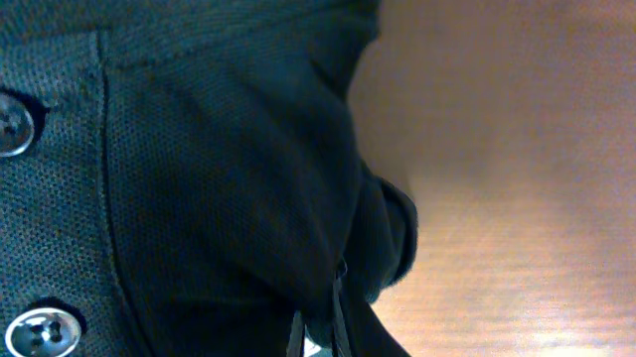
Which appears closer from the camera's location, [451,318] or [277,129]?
[277,129]

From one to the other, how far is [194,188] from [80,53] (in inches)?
1.81

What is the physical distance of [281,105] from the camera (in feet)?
0.349

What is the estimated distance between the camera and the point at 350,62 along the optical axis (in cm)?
11.9

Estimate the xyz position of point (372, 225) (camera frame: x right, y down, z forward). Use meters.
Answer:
(0.021, 0.018, 0.118)

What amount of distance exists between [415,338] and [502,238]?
0.195 feet

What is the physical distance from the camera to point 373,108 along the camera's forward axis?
124 mm

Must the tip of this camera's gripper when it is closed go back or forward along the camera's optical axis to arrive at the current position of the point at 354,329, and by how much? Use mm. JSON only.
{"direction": "back", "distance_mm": 33}

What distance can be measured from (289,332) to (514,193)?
0.118 meters

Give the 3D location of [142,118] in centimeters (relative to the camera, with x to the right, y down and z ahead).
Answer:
(-4.6, -1.6, 8.6)

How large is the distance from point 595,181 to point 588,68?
4.9cm

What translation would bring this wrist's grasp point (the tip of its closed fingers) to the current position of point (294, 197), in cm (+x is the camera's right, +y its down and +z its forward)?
(-0.6, -2.9, 0.4)

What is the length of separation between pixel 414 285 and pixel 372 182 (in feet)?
0.176

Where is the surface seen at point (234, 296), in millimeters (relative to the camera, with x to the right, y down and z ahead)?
(-23, 34, 91)

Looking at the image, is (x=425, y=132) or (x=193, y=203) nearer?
(x=193, y=203)

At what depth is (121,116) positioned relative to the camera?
84 mm

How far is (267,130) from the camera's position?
10.1cm

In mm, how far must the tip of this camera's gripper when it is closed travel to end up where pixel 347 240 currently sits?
25

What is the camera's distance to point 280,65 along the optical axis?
0.108 m

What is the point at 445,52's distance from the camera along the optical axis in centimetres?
12.3

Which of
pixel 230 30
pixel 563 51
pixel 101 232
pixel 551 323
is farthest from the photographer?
pixel 551 323

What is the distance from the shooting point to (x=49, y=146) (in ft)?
0.262

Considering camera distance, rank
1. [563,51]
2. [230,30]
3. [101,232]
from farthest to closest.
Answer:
1. [563,51]
2. [230,30]
3. [101,232]

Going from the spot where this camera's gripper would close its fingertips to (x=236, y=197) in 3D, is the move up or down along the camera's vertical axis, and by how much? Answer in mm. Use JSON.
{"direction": "up", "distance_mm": 29}

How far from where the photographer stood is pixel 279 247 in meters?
0.092

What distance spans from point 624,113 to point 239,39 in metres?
0.160

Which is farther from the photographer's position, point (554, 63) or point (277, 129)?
point (554, 63)
